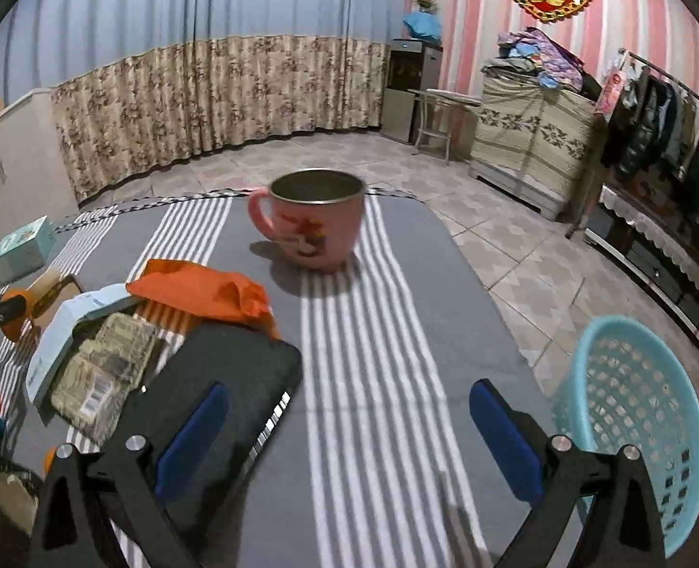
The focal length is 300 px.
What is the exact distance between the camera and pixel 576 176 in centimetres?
135.7

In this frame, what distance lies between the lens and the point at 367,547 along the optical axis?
0.100 meters

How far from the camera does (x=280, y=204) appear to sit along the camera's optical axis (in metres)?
0.207

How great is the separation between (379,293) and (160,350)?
6.86 inches

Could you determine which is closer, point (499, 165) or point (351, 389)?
point (351, 389)

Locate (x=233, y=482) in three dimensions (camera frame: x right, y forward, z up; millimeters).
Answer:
(-57, 112, -97)

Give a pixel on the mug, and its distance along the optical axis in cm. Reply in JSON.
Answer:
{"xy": [313, 220], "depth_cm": 20.8}

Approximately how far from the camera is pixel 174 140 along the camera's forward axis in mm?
1728

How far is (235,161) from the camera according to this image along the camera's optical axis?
1871 millimetres

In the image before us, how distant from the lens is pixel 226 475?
0.364ft

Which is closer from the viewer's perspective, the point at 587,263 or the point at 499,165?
the point at 587,263

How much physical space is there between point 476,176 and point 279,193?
210.3cm

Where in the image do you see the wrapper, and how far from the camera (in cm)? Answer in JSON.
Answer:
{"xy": [203, 287], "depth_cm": 20.9}

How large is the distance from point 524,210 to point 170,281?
197.0 cm

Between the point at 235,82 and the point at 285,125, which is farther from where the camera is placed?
the point at 285,125

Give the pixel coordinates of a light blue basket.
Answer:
[634,412]

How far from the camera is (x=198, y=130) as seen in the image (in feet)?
5.915

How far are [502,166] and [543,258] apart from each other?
821mm

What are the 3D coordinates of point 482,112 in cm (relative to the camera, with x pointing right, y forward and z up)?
(92.1, 164.3, 119.3)

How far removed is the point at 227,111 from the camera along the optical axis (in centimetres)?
187.4

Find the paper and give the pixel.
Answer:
[59, 345]
